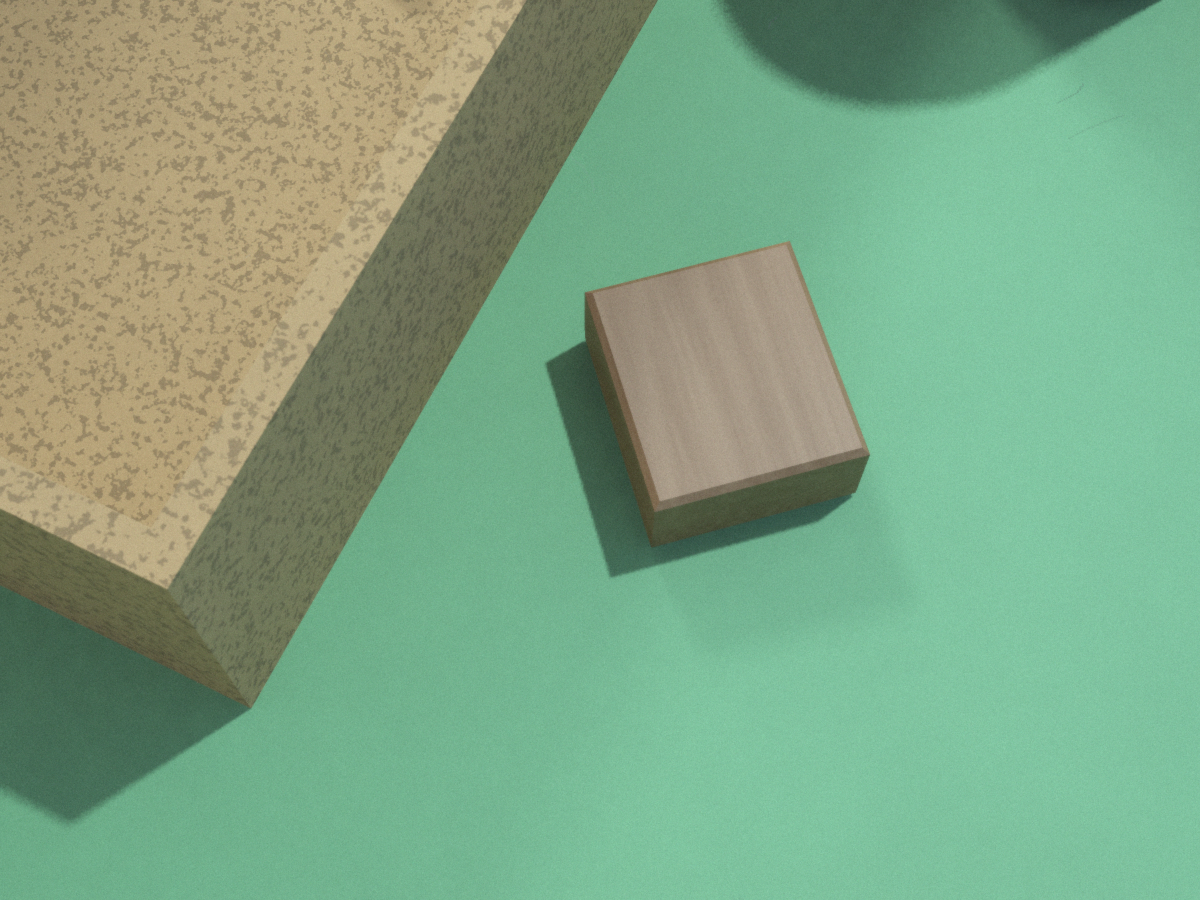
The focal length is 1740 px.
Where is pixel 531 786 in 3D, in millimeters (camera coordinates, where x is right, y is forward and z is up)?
(-13, 341, -66)

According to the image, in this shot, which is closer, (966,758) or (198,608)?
(198,608)

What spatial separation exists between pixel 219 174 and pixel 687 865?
0.602 feet

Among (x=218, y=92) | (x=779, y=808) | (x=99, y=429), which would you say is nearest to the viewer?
(x=779, y=808)

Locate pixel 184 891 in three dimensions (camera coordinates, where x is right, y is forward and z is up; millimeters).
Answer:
(-79, 332, -84)

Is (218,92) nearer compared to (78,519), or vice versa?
(78,519)

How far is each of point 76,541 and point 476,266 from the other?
0.379ft

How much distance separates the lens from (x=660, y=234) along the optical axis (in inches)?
15.32

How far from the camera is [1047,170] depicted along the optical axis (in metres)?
0.396

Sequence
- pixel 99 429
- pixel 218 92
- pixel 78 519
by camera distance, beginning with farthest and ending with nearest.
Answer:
pixel 218 92 > pixel 99 429 > pixel 78 519

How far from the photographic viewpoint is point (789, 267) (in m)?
0.360

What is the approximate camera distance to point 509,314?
381 mm

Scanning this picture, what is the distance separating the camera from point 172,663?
34.2 cm

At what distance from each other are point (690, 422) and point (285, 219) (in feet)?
0.351

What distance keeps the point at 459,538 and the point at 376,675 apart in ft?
0.109

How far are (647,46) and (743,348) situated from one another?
0.312 feet

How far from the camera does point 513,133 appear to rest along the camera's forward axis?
1.148ft

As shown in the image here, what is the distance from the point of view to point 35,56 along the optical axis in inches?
15.88

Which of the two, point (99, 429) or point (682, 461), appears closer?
point (682, 461)

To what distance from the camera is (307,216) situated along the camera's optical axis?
38.7 centimetres

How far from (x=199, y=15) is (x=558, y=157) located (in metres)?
0.094

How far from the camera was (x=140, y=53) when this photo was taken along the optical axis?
40.4 centimetres

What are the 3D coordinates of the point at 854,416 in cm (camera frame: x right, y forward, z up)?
(5.1, 34.8, 0.7)
